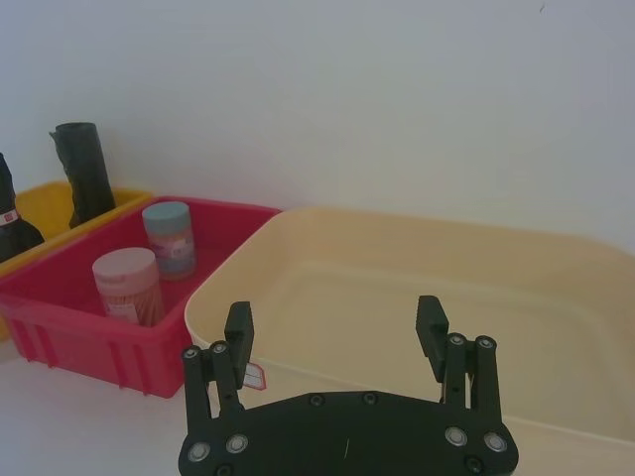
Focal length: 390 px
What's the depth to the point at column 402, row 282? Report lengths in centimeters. 43.6
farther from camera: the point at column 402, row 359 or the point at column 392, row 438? point at column 402, row 359
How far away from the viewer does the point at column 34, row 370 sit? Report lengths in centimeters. 32.4
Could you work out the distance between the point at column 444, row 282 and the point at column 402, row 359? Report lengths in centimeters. 12.1
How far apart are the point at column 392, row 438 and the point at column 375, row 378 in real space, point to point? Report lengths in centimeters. 22.6
